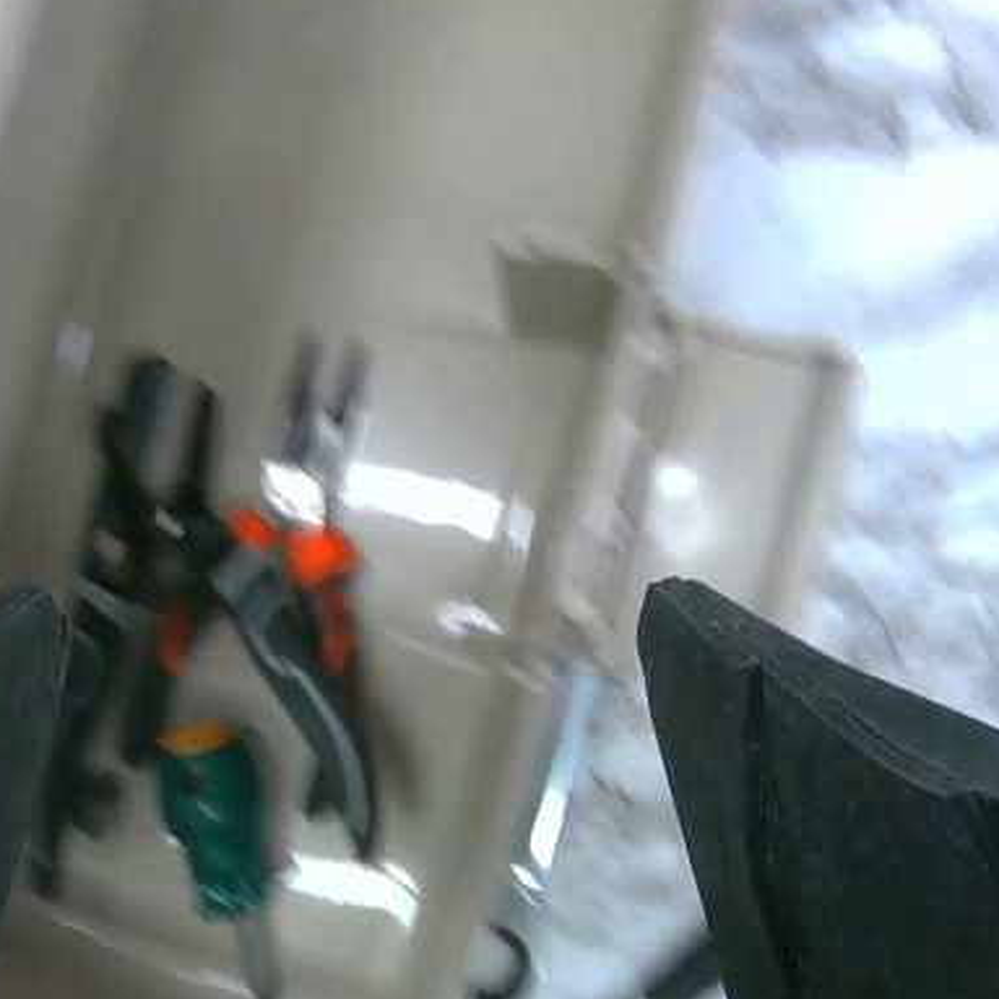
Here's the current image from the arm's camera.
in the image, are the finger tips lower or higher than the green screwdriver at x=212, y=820 Higher
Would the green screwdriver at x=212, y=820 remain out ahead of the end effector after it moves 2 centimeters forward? Yes
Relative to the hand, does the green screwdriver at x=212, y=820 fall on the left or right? left
